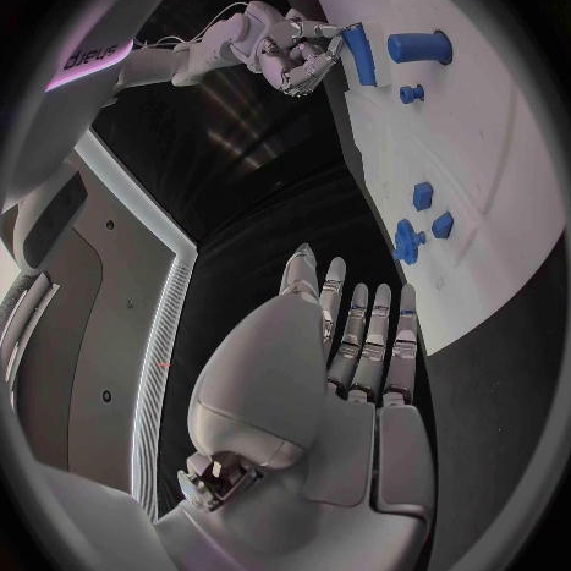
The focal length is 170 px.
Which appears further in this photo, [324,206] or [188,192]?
[188,192]

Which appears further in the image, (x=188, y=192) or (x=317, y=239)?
(x=188, y=192)

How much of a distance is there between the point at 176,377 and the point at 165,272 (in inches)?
30.79

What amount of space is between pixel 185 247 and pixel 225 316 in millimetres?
958

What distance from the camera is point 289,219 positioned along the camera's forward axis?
1.005 metres

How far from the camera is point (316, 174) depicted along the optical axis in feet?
3.336

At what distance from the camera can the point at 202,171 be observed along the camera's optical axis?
3.401 feet

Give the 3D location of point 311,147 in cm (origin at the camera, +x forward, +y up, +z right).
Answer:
(88.0, 68.2, 15.8)

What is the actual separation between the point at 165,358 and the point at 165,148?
4.482 feet

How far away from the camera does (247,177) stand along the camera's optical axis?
1.077 m

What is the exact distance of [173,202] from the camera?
124.8 cm

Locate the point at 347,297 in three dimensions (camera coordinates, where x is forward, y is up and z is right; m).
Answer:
(0.671, -0.041, 0.264)

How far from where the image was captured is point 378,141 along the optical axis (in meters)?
0.205

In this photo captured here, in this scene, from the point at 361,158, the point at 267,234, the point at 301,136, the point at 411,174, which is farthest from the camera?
the point at 267,234

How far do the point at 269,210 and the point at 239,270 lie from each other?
40.4 centimetres

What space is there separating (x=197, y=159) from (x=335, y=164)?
96.4 centimetres

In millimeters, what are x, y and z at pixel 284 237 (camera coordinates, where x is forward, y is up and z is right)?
(976, 230, -8)

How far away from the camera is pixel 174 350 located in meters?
1.237

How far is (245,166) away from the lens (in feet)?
3.318

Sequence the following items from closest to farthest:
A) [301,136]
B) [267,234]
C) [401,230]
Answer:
[401,230], [301,136], [267,234]

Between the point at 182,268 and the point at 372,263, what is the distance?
1.616 metres

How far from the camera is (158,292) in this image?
48.94 inches

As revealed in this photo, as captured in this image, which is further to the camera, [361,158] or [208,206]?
[208,206]
